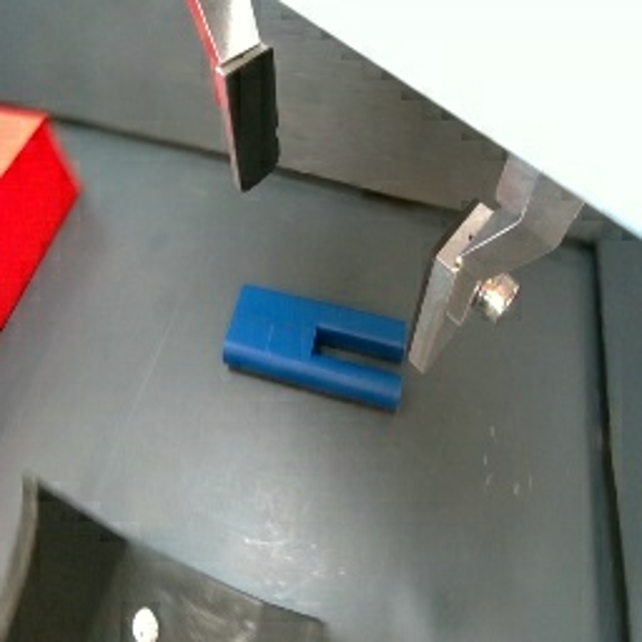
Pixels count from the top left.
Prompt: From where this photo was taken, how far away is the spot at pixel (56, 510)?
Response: 14.1 cm from the camera.

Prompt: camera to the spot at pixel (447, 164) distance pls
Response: I'd estimate 26.0 cm.

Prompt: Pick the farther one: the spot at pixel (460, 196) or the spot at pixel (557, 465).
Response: The spot at pixel (460, 196) sits farther back.

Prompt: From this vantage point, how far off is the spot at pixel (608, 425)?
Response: Looks like 20.5 cm.

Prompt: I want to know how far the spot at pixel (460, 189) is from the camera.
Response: The spot at pixel (460, 189) sits about 26.1 cm away.

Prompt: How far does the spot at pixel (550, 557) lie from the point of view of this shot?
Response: 18.0 cm or so.

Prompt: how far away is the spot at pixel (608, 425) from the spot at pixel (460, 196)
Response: Straight line: 13.2 cm.

